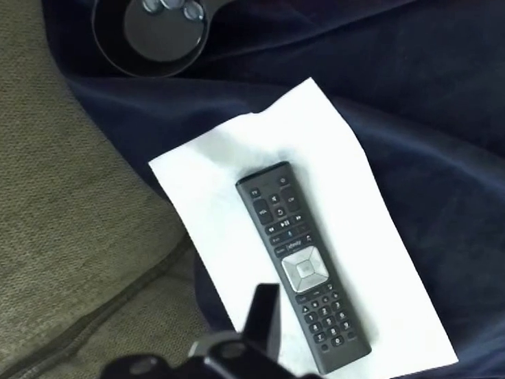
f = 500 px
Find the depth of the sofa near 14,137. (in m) roughly 0.383 meters
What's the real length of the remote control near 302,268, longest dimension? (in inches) roughly 7.5 inches
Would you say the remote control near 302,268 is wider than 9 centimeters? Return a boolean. false
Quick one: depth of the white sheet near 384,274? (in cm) roughly 44.8 centimeters
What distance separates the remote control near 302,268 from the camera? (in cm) roughly 44.2 centimeters
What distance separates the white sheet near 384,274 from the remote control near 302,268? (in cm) roughly 7.4 centimeters
